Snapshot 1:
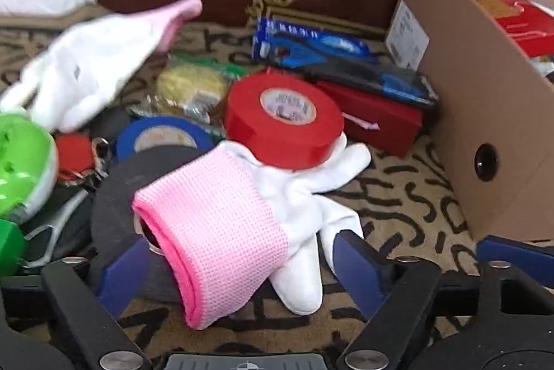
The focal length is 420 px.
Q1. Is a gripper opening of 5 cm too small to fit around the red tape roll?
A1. yes

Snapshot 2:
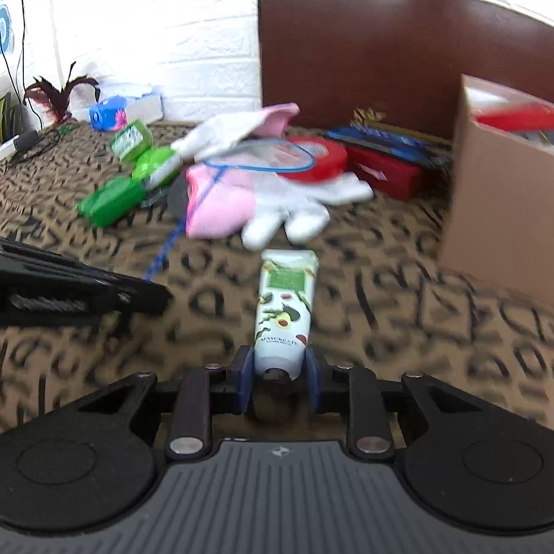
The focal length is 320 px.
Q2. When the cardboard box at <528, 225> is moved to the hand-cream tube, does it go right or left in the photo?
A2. left

